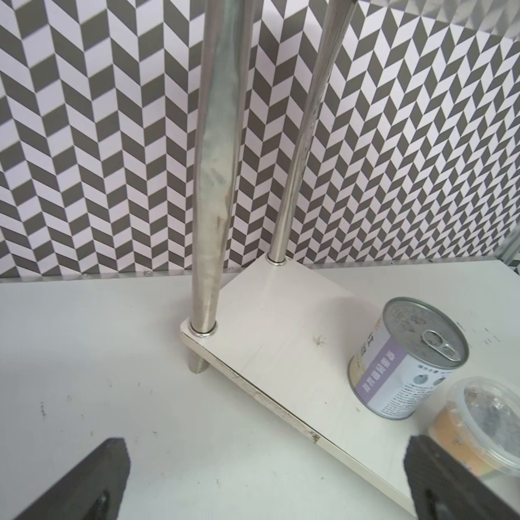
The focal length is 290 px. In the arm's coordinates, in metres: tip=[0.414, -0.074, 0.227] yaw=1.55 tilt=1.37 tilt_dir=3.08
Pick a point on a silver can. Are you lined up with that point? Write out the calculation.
Silver can: at (406, 360)
Going straight down, the gripper lands: below the image
Error right in the image: about 0.146 m
Error up in the image: about 0.109 m
Image right, in the arm's axes = (cos(yaw), sin(yaw)) = (cos(1.55), sin(1.55)) = (0.021, 1.000)
Image up, in the arm's axes = (-sin(yaw), cos(yaw)) = (-1.000, 0.021)
Move = error right * image right + error up * image up = 0.146 * (0.021, 1.000) + 0.109 * (-1.000, 0.021) = (-0.106, 0.148) m
New position = tip + move = (0.414, -0.074) + (-0.106, 0.148) = (0.308, 0.074) m
Distance to move = sqrt((-0.106)^2 + 0.148^2) = 0.182 m
Lined up (within 0.02 m)? 0.182 >= 0.02, so no
